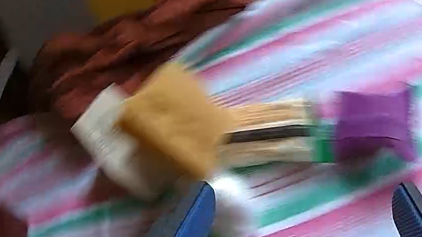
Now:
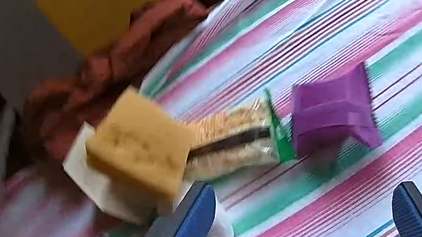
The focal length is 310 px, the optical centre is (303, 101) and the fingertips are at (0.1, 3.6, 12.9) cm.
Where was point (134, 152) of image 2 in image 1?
[172, 124]
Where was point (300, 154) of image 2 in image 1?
[336, 158]
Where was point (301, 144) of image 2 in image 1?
[341, 148]
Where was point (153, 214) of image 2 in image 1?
[167, 193]
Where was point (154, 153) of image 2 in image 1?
[189, 130]
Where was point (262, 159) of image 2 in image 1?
[298, 156]
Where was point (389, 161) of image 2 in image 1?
[418, 179]
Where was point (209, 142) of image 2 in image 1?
[247, 129]
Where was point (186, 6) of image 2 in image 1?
out of view
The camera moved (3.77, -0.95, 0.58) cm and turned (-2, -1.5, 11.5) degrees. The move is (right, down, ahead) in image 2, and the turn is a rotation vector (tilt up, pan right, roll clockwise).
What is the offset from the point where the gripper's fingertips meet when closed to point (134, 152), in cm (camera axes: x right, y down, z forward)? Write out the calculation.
Same point in image 1: (172, 124)
Lens distortion: too large to triangulate
Estimated depth ≈ 18.1 cm
Right of the camera ≈ -11.1 cm
Down from the camera ≈ 3.4 cm
From the fingertips = (right, down, depth) − fingertips = (-11.1, 3.4, 18.1) − (0.1, 3.6, 12.9) = (-11.2, -0.2, 5.2) cm
Between the fingers? no
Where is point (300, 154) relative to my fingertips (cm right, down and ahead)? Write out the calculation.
Same point in image 1: (336, 158)
Lens distortion: small
Without the rotation = (336, 158) rotated by (2, 1.5, -11.5) degrees = (354, 139)
Shift in x = 354 − 300 = 54 px
Pixels from centre = 354 − 303 = 51 px
Depth = (focal length × move right − pixels from centre × move ahead) / shift = (310 × 3.77 − 51 × 0.58) / 54 = (1168.7 − 29.58) / 54 = 1139.12 / 54 = 21.1 cm
Right of the camera = (x − centre x) × depth / focal length = (300 − 303) × 21.1 / 310 = -0.2 cm
Down from the camera = (y − centre y) × depth / focal length = (154 − 101) × 21.1 / 310 = 3.6 cm
From the fingertips = (right, down, depth) − fingertips = (-0.2, 3.6, 21.1) − (0.1, 3.6, 12.9) = (-0.3, 0.0, 8.2) cm
Between the fingers? no
